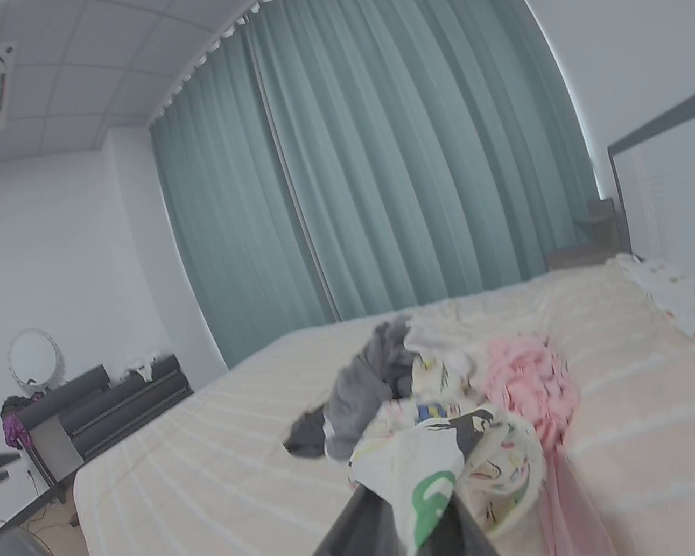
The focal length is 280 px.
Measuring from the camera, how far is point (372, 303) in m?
1.756

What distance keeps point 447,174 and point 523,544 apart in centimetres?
149.0

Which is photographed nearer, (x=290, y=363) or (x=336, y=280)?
(x=290, y=363)

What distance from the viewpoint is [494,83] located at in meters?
1.169

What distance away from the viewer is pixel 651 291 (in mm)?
330

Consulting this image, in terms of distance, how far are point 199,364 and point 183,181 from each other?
69.54 inches

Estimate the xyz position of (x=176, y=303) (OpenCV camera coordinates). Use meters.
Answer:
(-1.712, 0.213, 2.609)

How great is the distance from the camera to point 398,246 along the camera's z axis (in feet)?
5.216

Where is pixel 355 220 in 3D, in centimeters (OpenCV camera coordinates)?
(4.1, -34.7, 168.7)

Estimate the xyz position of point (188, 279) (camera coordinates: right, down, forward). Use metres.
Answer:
(-1.653, -0.019, 2.761)

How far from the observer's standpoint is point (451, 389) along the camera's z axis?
1.309 feet

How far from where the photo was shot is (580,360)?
0.305m

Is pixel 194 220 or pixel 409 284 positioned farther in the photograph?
pixel 194 220

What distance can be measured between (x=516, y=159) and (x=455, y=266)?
663 mm

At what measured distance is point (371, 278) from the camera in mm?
1719

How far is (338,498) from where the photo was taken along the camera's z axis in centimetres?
34.9

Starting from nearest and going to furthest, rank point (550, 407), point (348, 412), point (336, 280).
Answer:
point (550, 407) < point (348, 412) < point (336, 280)

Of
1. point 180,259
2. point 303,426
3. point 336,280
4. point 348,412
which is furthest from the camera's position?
point 180,259

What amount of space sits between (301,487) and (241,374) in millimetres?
994

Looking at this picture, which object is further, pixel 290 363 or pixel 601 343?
pixel 290 363

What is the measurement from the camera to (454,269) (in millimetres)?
1461

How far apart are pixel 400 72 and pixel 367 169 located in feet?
1.924

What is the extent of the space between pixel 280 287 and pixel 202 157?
53.79 inches
